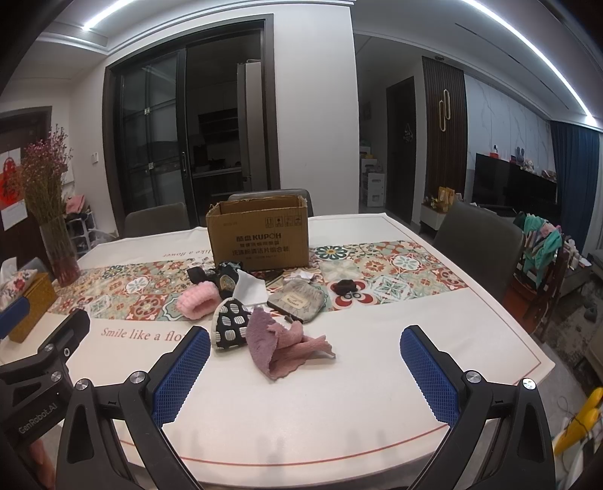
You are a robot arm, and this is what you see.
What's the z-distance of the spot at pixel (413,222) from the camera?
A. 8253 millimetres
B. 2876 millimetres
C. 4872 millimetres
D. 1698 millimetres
B.
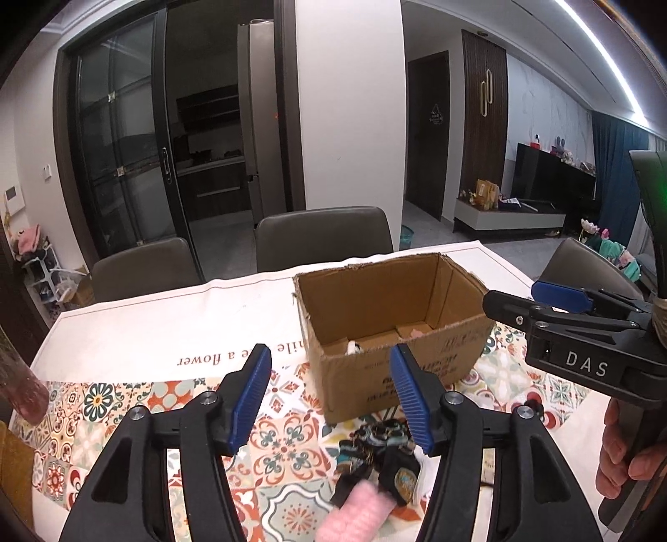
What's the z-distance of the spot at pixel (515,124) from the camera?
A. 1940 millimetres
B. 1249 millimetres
A.
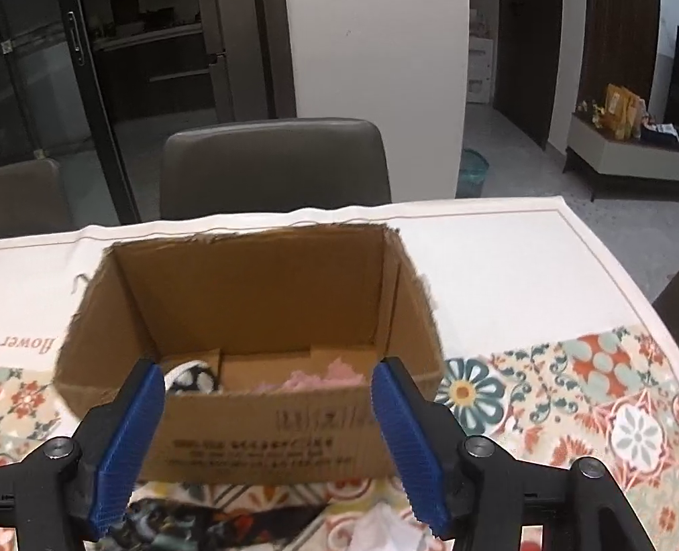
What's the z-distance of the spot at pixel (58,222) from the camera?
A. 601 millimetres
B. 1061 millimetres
A.
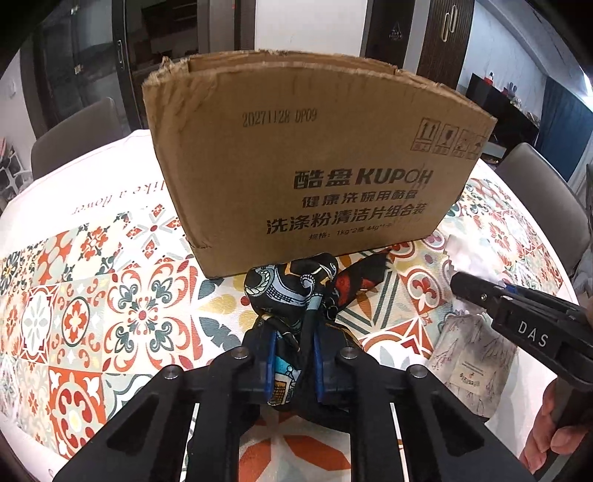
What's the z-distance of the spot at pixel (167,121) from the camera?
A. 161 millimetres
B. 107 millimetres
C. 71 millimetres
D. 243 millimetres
C.
